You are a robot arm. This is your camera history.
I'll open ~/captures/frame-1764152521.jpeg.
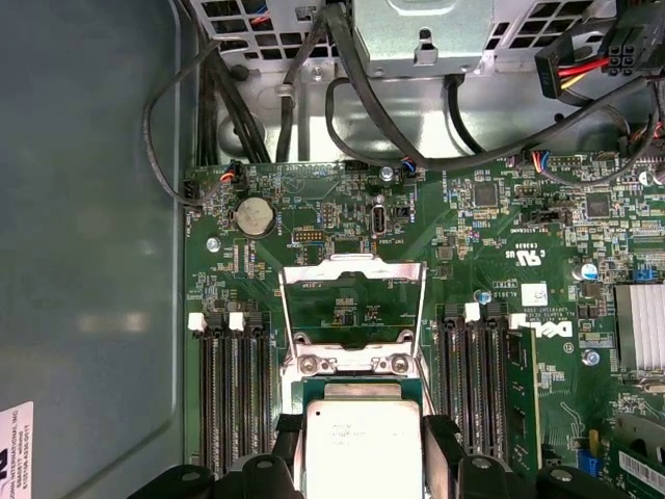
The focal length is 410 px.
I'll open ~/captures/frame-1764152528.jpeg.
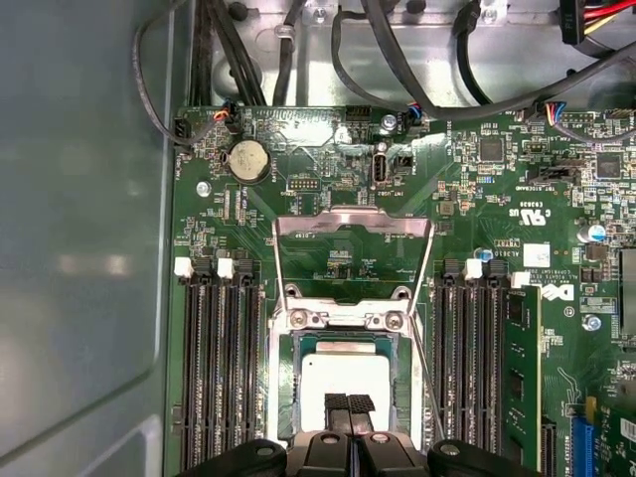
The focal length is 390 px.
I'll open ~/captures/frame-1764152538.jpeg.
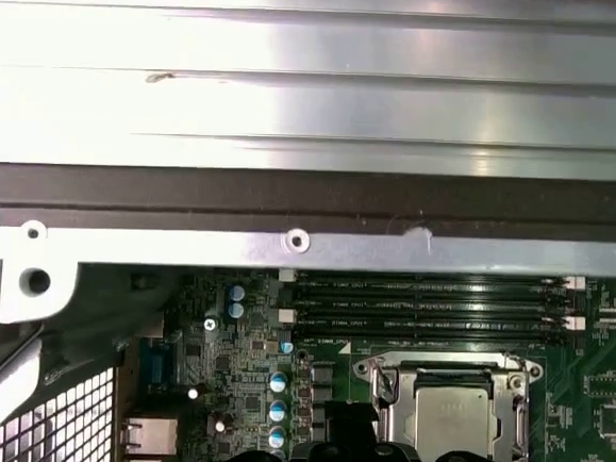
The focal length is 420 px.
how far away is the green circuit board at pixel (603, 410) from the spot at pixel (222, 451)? 20.8 cm
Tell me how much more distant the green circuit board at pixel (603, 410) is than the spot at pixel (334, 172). 14.1 cm
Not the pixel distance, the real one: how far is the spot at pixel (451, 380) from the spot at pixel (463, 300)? 4.3 cm
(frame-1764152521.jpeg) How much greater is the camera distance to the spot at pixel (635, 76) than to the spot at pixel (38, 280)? 9.6 cm
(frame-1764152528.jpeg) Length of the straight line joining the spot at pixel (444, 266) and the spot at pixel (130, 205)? 14.5 cm
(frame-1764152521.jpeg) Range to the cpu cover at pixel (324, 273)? 17.1 cm
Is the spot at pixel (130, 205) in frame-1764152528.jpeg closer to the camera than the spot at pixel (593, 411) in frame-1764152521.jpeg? Yes
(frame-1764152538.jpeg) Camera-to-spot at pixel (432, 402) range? 21.4 cm
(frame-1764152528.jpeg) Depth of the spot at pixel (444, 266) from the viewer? 18.6 cm
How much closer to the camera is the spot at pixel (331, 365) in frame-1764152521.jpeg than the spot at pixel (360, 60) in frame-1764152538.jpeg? 5.2 cm
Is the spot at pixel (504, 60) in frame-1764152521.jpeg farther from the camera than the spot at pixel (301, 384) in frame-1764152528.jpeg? Yes
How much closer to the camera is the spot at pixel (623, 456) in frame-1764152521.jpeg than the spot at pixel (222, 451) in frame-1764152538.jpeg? 4.6 cm
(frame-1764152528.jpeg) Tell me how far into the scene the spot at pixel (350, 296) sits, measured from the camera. 19.7 cm
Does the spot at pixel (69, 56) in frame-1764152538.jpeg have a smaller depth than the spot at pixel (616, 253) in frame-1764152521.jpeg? No
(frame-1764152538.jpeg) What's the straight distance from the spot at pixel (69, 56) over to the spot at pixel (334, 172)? 25.5 cm
